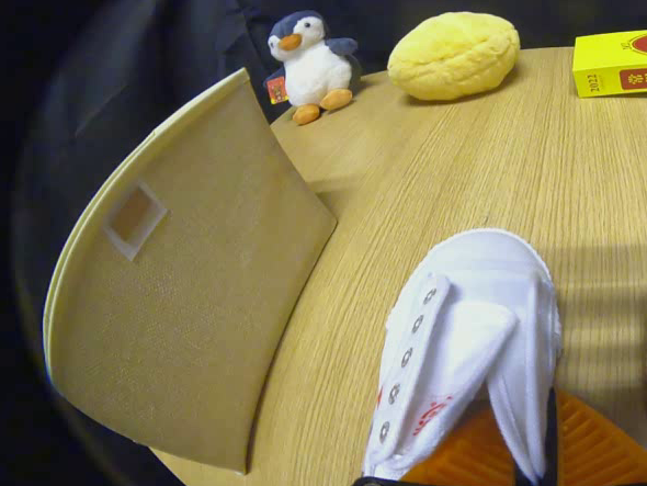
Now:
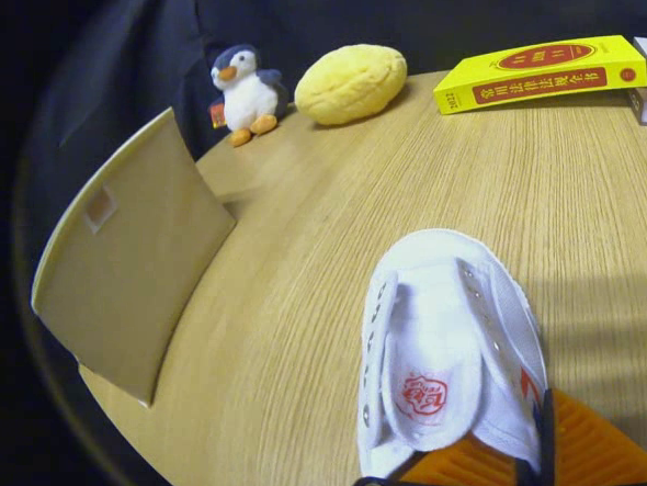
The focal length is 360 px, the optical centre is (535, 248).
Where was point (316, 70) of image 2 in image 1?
[418, 37]
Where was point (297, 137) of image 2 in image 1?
[388, 114]
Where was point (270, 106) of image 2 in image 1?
[343, 80]
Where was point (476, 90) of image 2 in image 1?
[623, 74]
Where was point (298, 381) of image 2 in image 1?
hidden
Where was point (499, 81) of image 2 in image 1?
out of view
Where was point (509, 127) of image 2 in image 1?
out of view
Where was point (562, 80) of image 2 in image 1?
out of view
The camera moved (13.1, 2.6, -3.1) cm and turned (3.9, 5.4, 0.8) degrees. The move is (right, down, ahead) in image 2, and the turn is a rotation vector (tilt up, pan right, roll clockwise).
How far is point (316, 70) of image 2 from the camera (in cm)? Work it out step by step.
Match in image 1: (418, 37)
Lens distortion: too large to triangulate
Estimated depth ≈ 36.9 cm
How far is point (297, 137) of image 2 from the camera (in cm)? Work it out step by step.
Match in image 1: (388, 114)
Lens distortion: too large to triangulate
Estimated depth ≈ 44.0 cm
